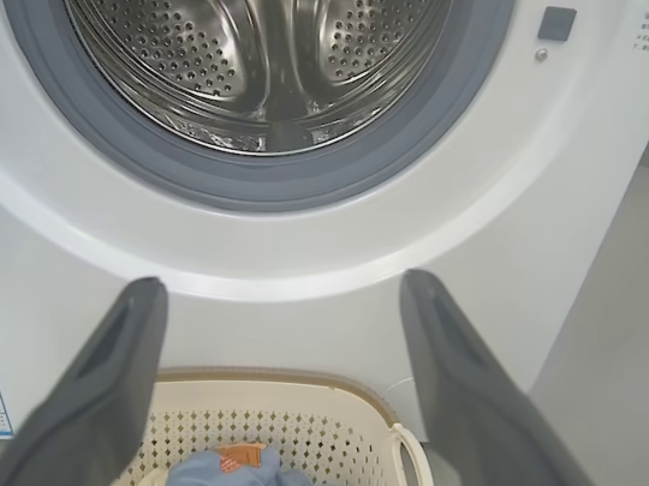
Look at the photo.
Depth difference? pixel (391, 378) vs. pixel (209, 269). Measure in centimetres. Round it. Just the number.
8
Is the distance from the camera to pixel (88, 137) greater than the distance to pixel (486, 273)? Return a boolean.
False
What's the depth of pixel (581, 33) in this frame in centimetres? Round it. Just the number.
41
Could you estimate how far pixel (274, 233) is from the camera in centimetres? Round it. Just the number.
49
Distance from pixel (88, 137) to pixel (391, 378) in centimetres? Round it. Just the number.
35
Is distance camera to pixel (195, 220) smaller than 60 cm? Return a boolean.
True
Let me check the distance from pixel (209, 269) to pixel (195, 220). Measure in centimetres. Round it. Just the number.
5
